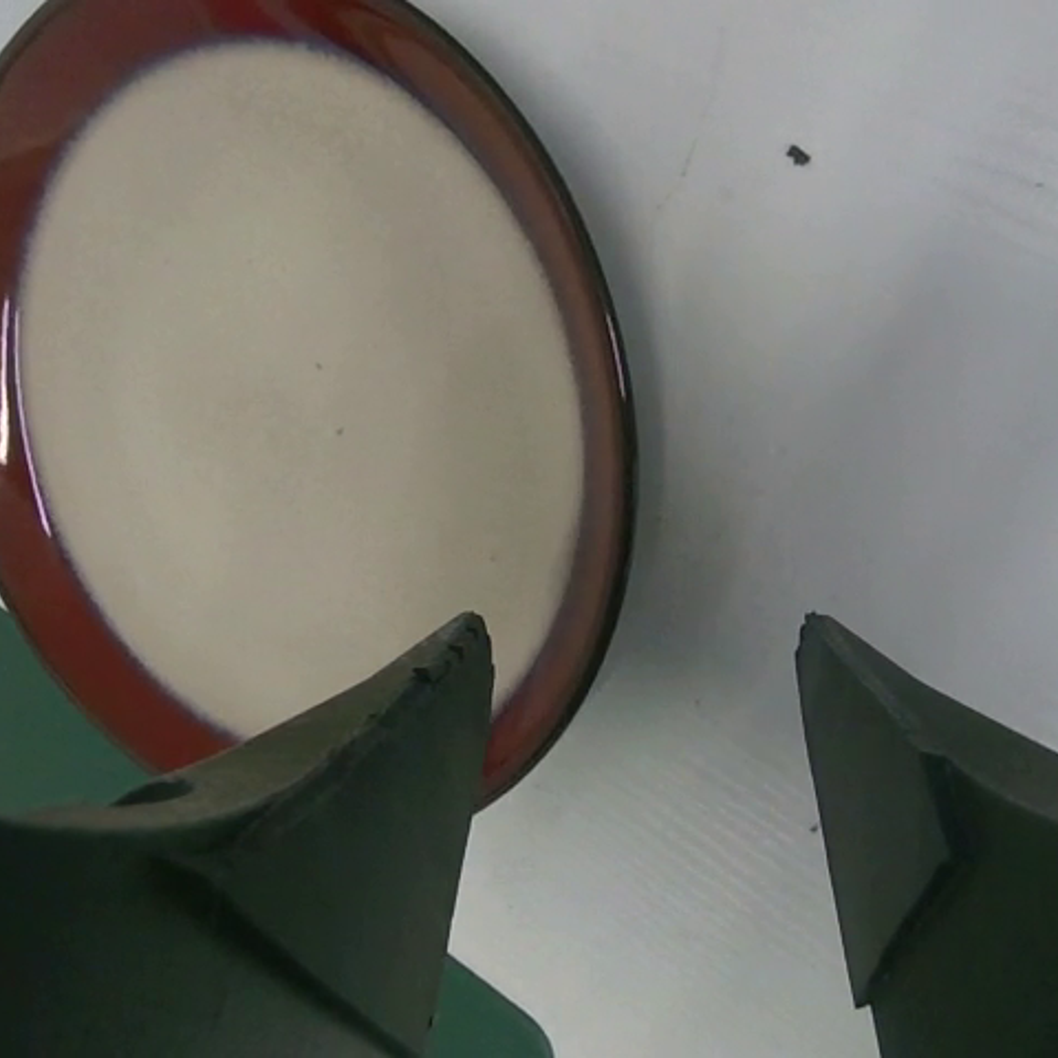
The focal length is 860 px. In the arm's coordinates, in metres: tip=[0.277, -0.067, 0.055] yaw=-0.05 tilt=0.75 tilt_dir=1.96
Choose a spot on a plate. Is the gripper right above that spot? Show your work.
Plate: pixel (289, 391)
Going straight down, the gripper lands at: (710, 583)
Offset right in the image ≈ -0.102 m
Offset up in the image ≈ 0.039 m
Image right, in the arm's axes = (cos(yaw), sin(yaw)) = (cos(-0.05), sin(-0.05)) = (0.999, -0.050)
Image up, in the arm's axes = (-sin(yaw), cos(yaw)) = (0.050, 0.999)
Move = offset right × image right + offset up × image up = -0.102 × (0.999, -0.050) + 0.039 × (0.050, 0.999) = (-0.100, 0.044) m
Goal = tip + move = (0.277, -0.067) + (-0.100, 0.044) = (0.177, -0.023) m
Distance to move = √((-0.100)² + 0.044²) = 0.109 m
Lined up (within 0.02 m)? 0.109 ≥ 0.02, so no
